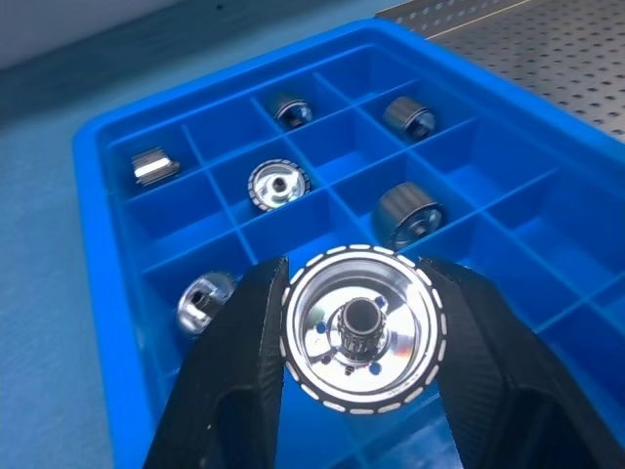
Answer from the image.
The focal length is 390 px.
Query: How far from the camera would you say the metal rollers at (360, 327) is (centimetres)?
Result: Roughly 8.4 cm.
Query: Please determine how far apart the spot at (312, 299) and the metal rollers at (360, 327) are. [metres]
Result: About 0.013 m.
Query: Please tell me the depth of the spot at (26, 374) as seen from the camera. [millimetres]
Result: About 188 mm from the camera.
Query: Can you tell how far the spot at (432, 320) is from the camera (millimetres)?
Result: Approximately 83 mm.
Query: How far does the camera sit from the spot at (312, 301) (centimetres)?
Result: 9.1 cm from the camera.
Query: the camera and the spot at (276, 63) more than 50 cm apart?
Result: No
